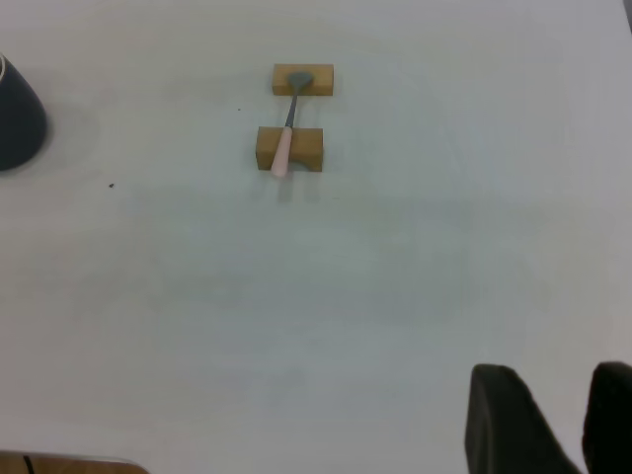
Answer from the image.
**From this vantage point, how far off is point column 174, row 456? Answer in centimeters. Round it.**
46 centimeters

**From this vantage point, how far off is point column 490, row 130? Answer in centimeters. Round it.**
61 centimeters

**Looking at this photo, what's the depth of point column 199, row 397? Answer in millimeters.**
482 millimeters

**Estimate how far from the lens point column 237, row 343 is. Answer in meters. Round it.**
0.50 meters

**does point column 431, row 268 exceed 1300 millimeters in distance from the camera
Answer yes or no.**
No

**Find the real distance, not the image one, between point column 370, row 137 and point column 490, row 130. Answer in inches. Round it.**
5 inches

